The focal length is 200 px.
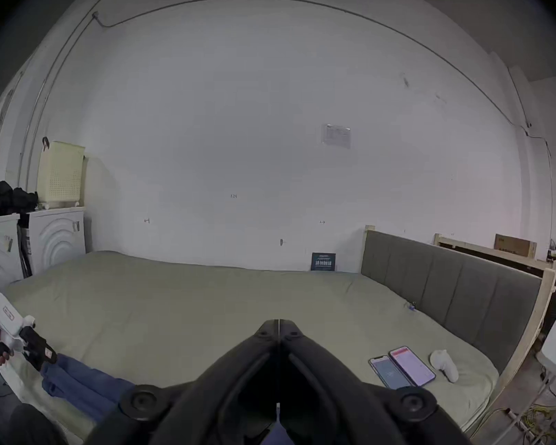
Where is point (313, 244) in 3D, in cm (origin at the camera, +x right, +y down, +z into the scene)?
(24.7, 15.2, 132.9)

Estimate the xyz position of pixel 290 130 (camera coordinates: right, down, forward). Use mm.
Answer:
(81, -635, 1257)

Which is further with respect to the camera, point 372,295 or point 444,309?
point 372,295

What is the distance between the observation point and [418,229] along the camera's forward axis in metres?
1.420

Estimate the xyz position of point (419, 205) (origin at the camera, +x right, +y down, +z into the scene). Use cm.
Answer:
(121.4, -17.0, 140.5)

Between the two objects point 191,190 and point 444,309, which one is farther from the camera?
point 191,190

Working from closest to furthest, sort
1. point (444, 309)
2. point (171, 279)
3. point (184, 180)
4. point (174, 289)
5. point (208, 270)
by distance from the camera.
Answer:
point (444, 309), point (174, 289), point (171, 279), point (208, 270), point (184, 180)

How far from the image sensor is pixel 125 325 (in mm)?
440

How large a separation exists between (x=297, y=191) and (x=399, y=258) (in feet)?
2.474

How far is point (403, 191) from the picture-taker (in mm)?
1378

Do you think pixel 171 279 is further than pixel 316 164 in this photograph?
No

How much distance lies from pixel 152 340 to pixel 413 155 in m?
2.021

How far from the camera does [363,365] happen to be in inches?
15.94

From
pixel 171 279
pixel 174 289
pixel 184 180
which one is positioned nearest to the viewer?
pixel 174 289

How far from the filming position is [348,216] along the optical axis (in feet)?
4.400

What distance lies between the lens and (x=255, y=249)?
1289 mm

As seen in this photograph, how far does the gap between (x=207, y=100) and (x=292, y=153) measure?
72.5cm

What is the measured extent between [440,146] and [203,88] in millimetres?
2144

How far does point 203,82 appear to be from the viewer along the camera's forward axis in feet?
3.791

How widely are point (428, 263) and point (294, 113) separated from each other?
1225 millimetres

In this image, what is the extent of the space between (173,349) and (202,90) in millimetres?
1529

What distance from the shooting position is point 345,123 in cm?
129.2

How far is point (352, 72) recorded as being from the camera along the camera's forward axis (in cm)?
126.3
